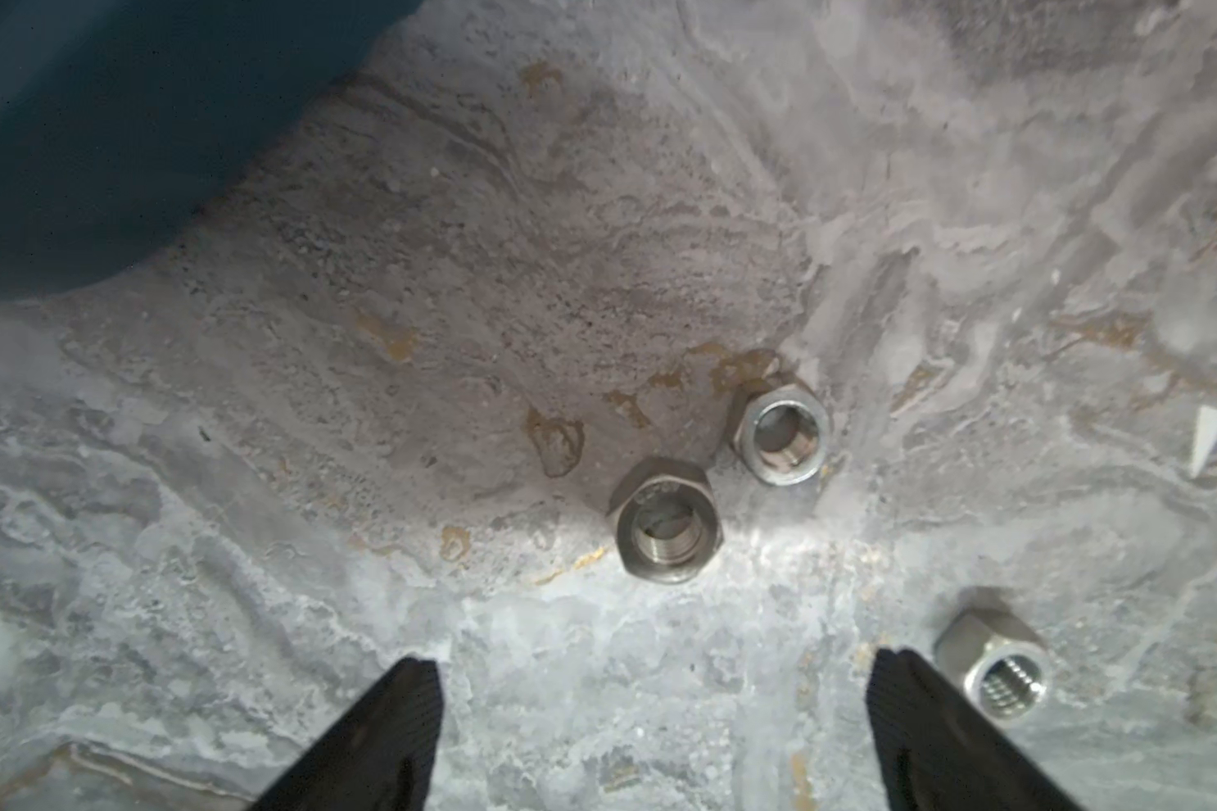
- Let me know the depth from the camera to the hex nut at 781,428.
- 13cm.
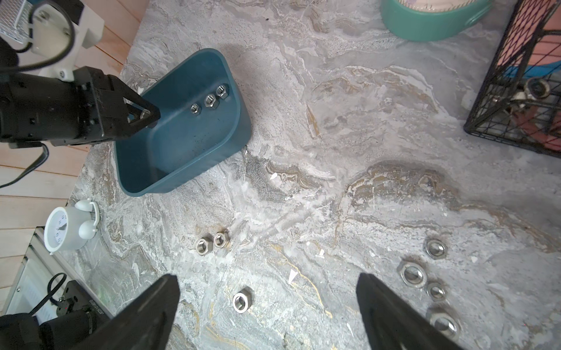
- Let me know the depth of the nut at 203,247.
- 32cm.
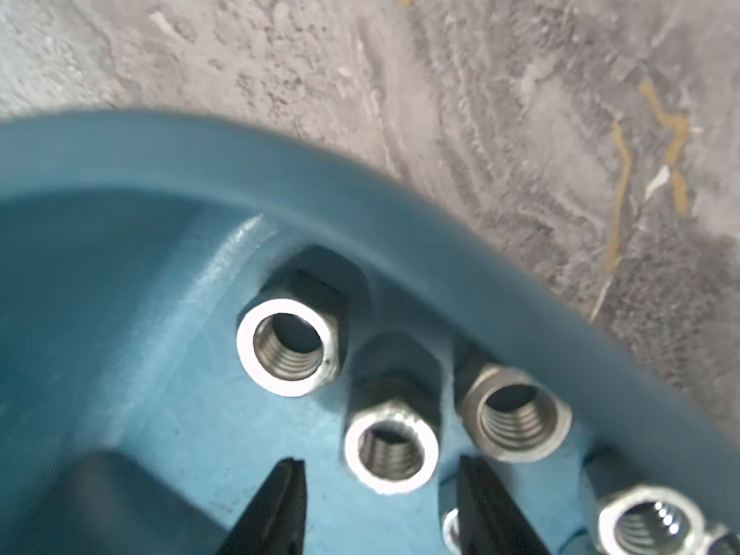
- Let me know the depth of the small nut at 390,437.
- 10cm.
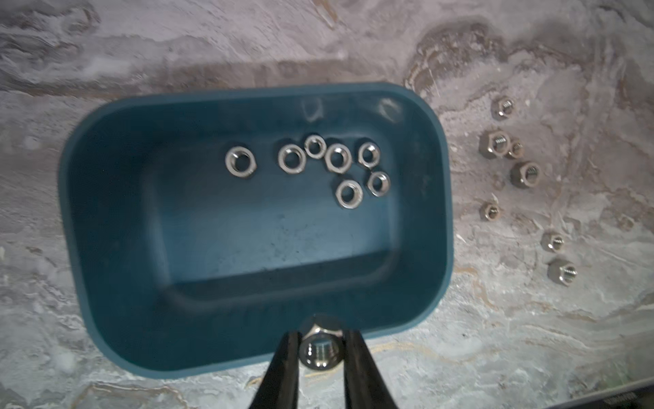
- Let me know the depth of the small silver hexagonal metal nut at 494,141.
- 23cm.
